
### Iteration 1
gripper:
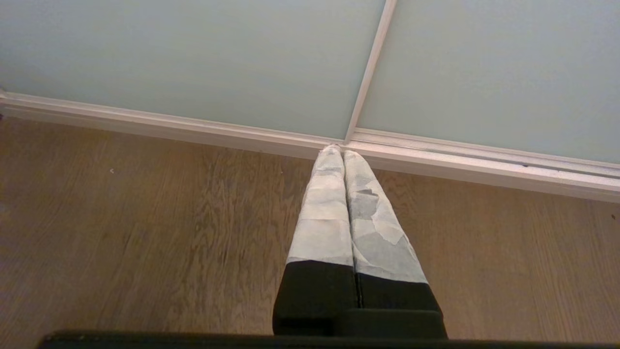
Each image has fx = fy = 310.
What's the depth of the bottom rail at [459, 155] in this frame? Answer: The bottom rail at [459, 155] lies at roughly 701mm from the camera.
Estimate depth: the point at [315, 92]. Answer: Looking through the camera, the point at [315, 92] is about 581mm away.

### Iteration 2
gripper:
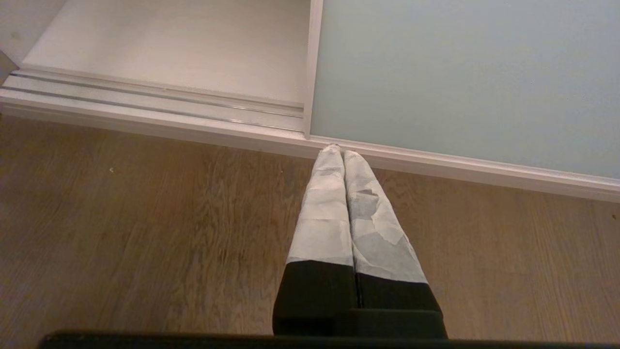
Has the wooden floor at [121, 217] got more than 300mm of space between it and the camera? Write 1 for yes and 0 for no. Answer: 1
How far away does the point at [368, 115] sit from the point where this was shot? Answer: The range from the camera to the point at [368, 115] is 619mm.
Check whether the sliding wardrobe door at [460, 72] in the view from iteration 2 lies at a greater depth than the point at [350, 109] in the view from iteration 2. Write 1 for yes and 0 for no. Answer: 0
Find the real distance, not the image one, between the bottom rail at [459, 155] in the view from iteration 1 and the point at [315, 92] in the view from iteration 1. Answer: Straight-line distance, the bottom rail at [459, 155] in the view from iteration 1 to the point at [315, 92] in the view from iteration 1: 366mm.
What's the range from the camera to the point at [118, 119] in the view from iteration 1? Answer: The camera sees the point at [118, 119] in the view from iteration 1 at a depth of 740mm.
